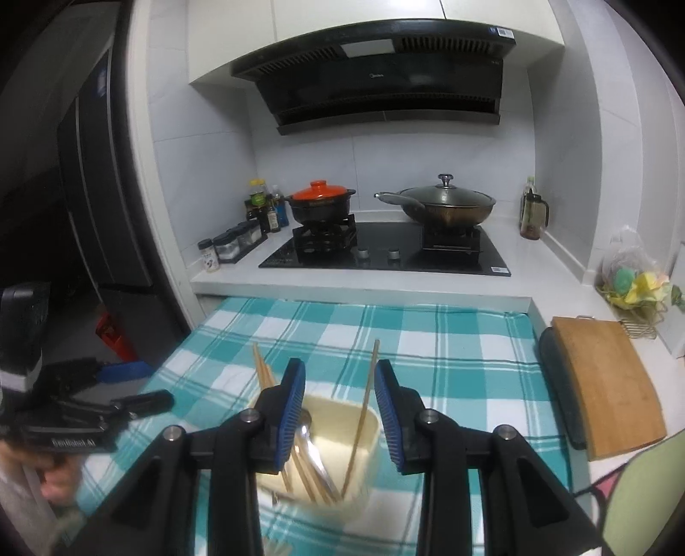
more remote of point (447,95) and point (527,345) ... point (447,95)
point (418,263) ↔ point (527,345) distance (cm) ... 36.7
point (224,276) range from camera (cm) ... 79.3
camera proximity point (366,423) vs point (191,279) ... point (366,423)
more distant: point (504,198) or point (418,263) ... point (504,198)
